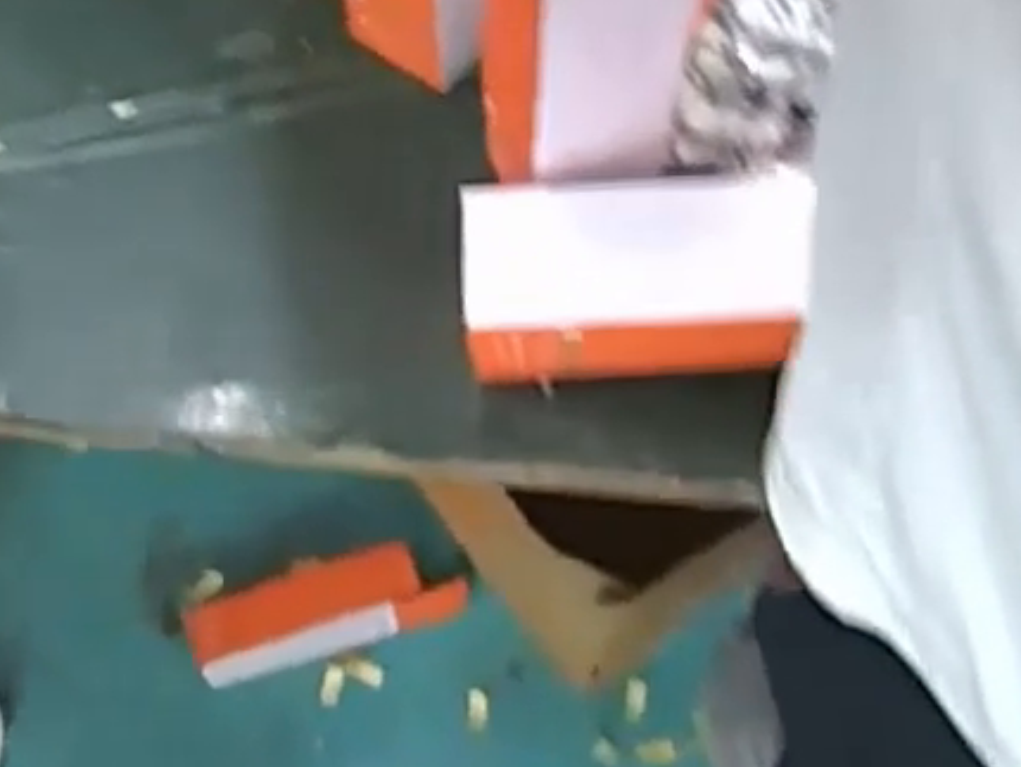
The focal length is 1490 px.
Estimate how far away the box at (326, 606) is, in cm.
136.9
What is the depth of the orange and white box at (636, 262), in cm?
63.2
